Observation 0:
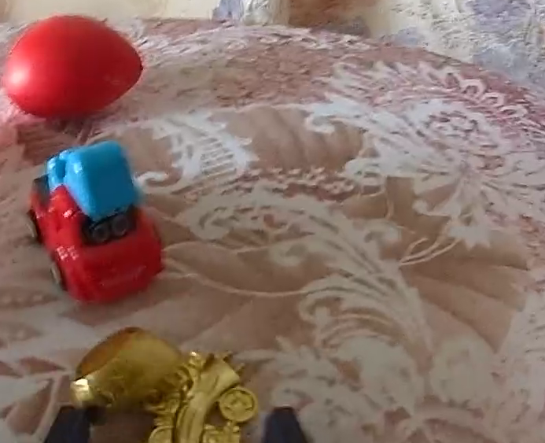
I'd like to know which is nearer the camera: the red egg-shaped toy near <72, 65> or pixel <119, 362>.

pixel <119, 362>

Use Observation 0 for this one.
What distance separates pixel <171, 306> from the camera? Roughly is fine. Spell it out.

fifteen centimetres

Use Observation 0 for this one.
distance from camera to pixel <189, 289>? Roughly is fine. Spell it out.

fifteen centimetres

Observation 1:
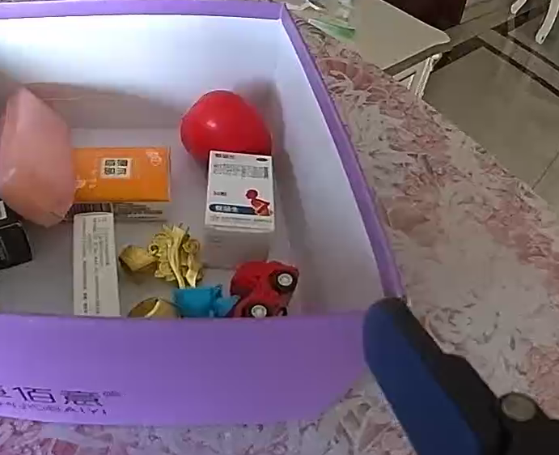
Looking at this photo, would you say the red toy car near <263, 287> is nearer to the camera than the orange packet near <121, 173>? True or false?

true

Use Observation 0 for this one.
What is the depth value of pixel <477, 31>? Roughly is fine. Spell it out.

fifty-four centimetres

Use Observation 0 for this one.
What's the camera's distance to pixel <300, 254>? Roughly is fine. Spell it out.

seventeen centimetres

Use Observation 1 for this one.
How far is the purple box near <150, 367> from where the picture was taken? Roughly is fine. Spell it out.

eighteen centimetres

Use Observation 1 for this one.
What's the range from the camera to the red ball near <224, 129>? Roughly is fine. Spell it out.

thirty-three centimetres

